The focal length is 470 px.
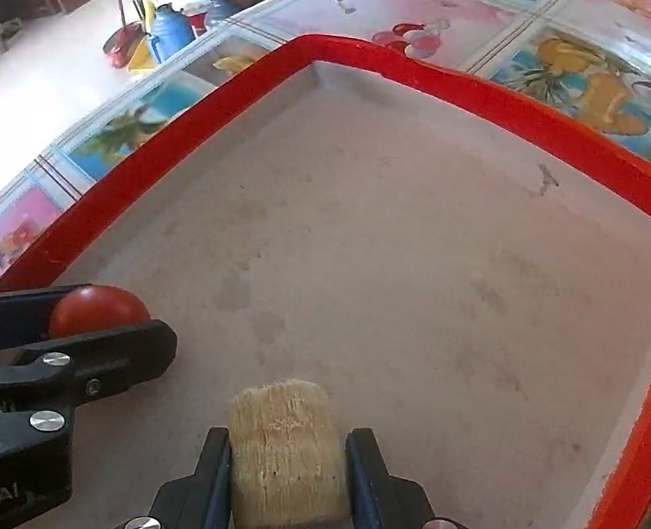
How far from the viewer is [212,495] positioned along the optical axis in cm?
8.2

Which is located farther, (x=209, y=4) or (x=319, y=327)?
(x=209, y=4)

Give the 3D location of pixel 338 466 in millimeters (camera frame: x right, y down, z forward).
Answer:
(3, 47, 102)

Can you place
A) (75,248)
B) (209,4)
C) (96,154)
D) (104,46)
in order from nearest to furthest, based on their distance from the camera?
1. (75,248)
2. (96,154)
3. (209,4)
4. (104,46)

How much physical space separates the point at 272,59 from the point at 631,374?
0.636 feet

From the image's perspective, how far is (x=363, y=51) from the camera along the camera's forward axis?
19.7 cm

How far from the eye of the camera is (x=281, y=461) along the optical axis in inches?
3.94

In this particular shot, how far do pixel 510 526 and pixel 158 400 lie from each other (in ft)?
0.373

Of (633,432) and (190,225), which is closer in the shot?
(633,432)

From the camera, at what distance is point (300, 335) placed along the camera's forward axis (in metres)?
0.147

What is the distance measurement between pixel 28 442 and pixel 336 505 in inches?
2.68

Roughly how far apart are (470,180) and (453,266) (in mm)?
43

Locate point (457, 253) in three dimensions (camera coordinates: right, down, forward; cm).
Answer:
(4.6, -0.4, 15.9)

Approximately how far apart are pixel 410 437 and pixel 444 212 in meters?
0.085

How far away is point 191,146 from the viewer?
19.0 cm

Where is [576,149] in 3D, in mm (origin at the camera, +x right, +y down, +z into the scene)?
(96, -46, 158)

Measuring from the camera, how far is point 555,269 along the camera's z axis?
15.1 centimetres

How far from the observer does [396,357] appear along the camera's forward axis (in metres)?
0.139

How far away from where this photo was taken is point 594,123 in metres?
0.200

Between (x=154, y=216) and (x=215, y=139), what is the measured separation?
44mm

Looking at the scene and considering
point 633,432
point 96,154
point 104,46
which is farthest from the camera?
point 104,46

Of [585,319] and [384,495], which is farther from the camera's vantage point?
[585,319]

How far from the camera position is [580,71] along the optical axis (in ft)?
0.743
